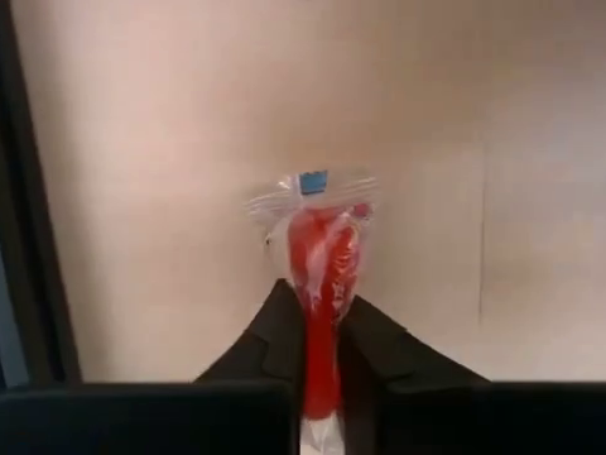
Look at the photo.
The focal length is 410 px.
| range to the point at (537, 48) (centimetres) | 9 |
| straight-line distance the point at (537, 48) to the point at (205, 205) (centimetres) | 8 |
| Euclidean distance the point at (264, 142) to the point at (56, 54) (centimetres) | 5 |
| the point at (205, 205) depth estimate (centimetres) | 10 |
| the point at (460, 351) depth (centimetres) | 11 |
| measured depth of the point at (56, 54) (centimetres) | 9 |
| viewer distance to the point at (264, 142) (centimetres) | 9 |
